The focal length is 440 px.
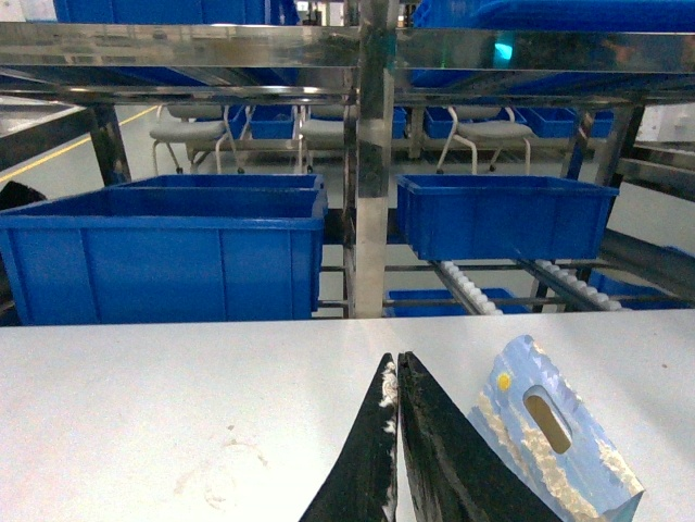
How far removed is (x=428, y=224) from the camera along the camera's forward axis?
1.004m

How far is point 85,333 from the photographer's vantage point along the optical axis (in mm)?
558

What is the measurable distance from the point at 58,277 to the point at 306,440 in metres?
0.460

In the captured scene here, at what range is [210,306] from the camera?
0.648 m

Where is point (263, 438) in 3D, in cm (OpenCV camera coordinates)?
(-9.3, 16.6, 42.1)

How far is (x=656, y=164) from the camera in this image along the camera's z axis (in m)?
1.067

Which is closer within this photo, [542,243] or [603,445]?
[603,445]

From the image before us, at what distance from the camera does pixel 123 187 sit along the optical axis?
0.937 metres

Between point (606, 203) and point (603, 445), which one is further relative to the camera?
point (606, 203)

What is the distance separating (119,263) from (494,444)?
1.809 feet

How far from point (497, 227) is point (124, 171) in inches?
39.96

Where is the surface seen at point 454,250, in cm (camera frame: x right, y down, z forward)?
(22.4, -4.2, 103.0)

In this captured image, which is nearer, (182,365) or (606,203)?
(182,365)

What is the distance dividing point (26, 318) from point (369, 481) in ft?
2.499

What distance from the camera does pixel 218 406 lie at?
0.458 m

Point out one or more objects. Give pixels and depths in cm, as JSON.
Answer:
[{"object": "flower gift bag", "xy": [548, 440], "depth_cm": 26.9}, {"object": "white table", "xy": [162, 413], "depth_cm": 44.7}]

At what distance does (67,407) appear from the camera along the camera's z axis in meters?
0.453

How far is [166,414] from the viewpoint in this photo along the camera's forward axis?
445 mm
